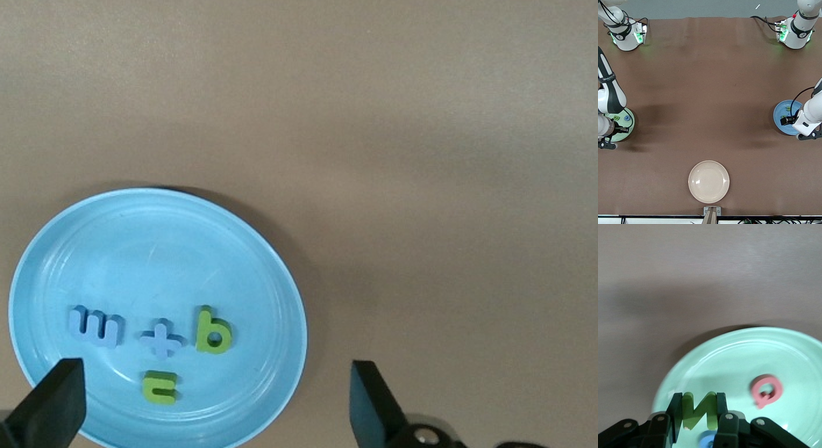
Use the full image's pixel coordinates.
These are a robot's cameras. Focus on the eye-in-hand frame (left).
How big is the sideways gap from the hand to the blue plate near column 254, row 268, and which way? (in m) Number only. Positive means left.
-0.016
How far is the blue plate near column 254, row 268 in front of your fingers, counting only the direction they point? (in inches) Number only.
5.4
